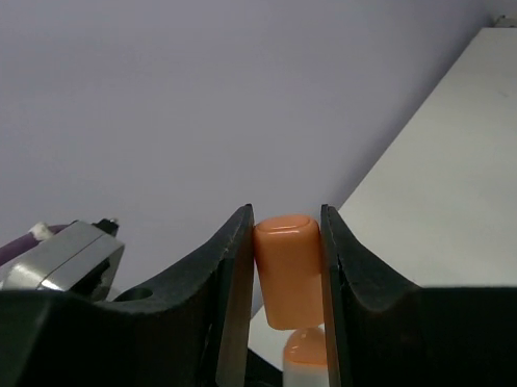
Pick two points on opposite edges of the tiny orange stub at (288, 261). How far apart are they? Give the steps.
Actual size ≈ 4.2 cm
Opposite edges: (285, 215), (293, 327)
Size in pixels = √((293 − 285)² + (327 − 215)²) = 112 px
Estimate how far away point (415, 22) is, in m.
0.658
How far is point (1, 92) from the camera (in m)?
0.430
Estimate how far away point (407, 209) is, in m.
0.571
